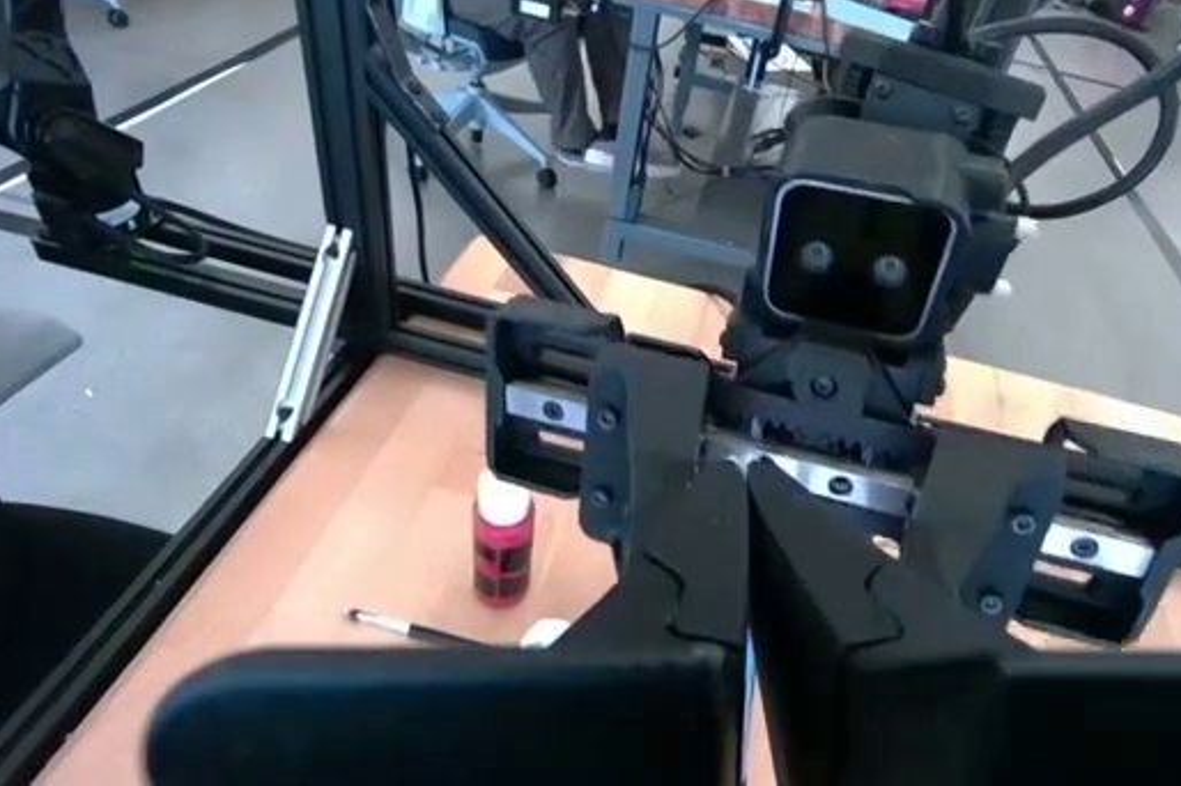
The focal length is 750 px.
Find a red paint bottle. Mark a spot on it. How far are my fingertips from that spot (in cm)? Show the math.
Where the fingertips would meet: at (749, 494), depth: about 10.9 cm
Red paint bottle: at (504, 525), depth: about 39.7 cm
Ahead = object depth - fingertip depth = 39.7 - 10.9 = 28.8 cm
Right of the fingertips: about -10.2 cm
Down from the fingertips: about 6.5 cm
Straight-line distance = sqrt(ahead^2 + right^2 + down^2) = sqrt(28.8^2 + (-10.2)^2 + 6.5^2) = 31.2 cm
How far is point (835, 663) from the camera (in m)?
0.064
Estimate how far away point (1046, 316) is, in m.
2.388
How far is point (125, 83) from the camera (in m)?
2.487
